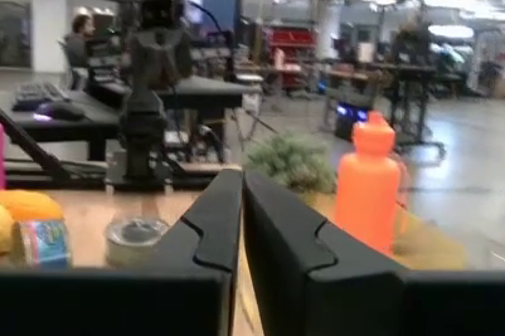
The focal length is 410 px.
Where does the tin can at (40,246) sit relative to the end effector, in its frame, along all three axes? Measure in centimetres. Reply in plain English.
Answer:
The fingertips will meet the tin can at (40,246) after a gripper-frame move of 17.0 cm left, 20.7 cm down and 23.7 cm forward.
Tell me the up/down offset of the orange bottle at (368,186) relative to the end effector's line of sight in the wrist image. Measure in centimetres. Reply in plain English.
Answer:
In the gripper frame, the vertical correction needed to align with the orange bottle at (368,186) is 20.5 cm down.
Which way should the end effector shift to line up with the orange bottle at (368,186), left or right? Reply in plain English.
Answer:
With the gripper as reference, the orange bottle at (368,186) sits to the right.
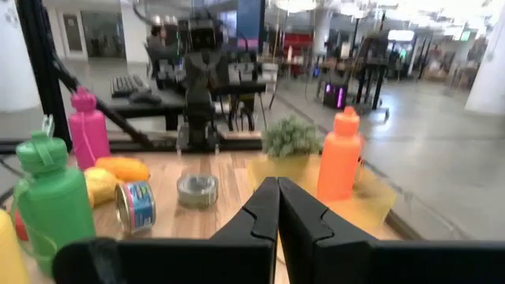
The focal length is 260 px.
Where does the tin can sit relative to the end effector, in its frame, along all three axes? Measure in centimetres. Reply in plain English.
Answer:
The fingertips will meet the tin can after a gripper-frame move of 19.2 cm left, 17.4 cm down and 24.0 cm forward.
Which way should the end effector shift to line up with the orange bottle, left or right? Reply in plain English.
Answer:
With the gripper as reference, the orange bottle sits to the right.
